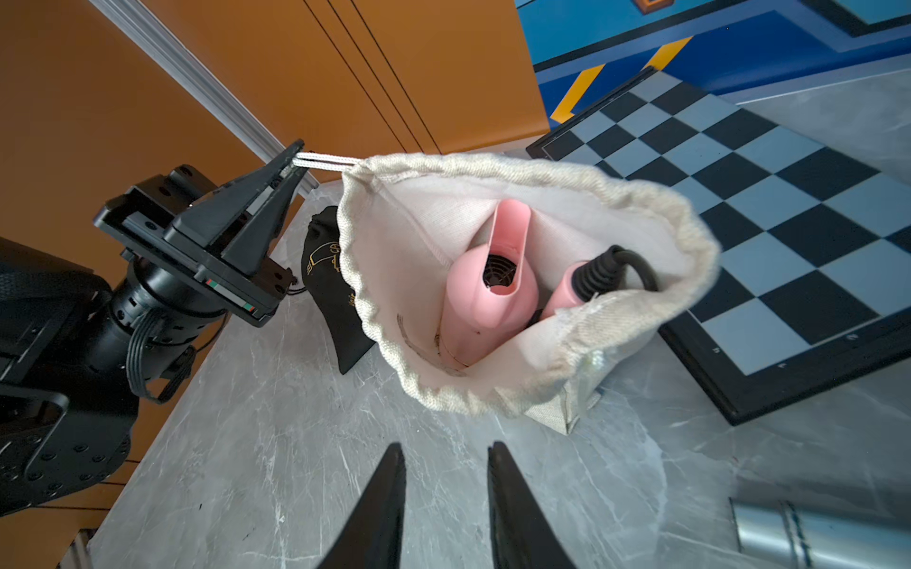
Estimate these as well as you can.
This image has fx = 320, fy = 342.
In the plane normal to the approach direction, the tool must move to align with the silver microphone near x=813, y=532 by 0.180 m right and 0.086 m down.
Only counting the approach direction, the silver microphone near x=813, y=532 is forward of the fingertip plane by 0.027 m.
